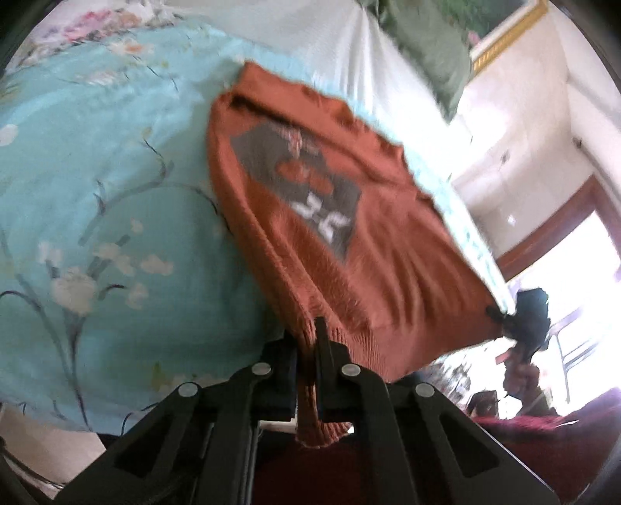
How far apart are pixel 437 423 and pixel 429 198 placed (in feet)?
1.913

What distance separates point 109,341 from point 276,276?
0.316 ft

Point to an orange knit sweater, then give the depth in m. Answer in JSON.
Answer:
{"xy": [349, 241], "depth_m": 0.231}

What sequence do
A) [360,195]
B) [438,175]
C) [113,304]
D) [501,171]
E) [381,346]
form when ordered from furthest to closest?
[501,171] > [438,175] > [360,195] > [381,346] > [113,304]

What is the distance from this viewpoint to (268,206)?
7.16 inches

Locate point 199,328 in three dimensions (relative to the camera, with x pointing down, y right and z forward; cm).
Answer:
(3.8, -6.0, 12.1)

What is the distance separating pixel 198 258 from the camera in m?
0.142

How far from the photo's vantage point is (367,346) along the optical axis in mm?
177

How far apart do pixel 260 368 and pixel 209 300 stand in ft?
0.232

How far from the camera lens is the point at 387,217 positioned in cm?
32.9

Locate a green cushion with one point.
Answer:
[431, 51]

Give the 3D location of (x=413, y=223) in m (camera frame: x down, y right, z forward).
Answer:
(-0.064, 0.180, 0.372)

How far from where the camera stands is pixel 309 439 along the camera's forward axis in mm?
88

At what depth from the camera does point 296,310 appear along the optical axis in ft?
0.347

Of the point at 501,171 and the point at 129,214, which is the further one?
the point at 501,171

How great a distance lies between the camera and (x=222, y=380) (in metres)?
0.116

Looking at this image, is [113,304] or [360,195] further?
[360,195]

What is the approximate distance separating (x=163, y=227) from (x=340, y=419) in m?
0.150

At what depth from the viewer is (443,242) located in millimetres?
370

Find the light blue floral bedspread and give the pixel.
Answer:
(97,202)
